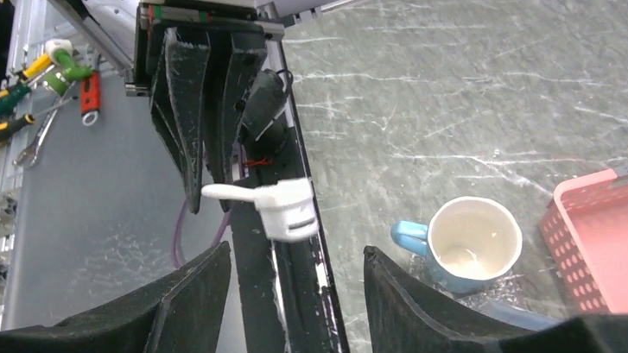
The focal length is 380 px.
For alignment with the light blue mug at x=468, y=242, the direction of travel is right.
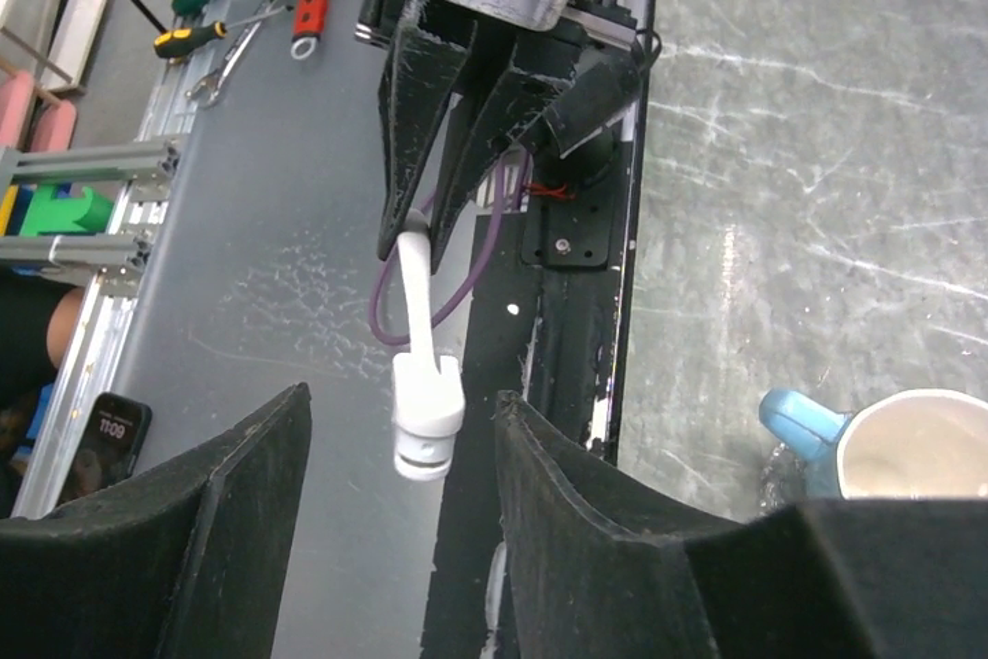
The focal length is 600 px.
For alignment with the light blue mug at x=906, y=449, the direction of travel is right.
